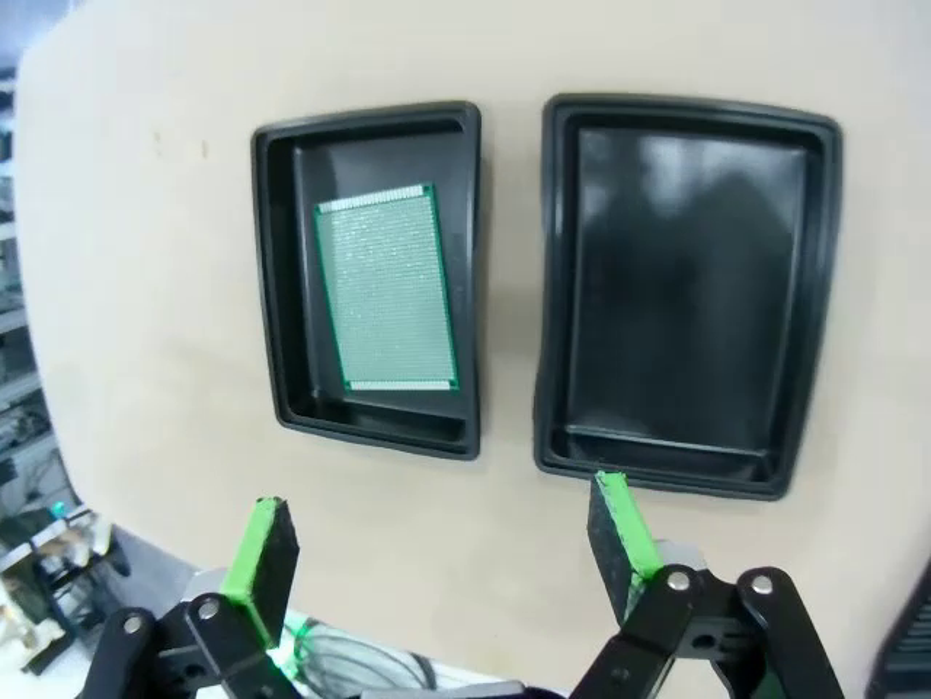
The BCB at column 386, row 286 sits 306mm from the camera.
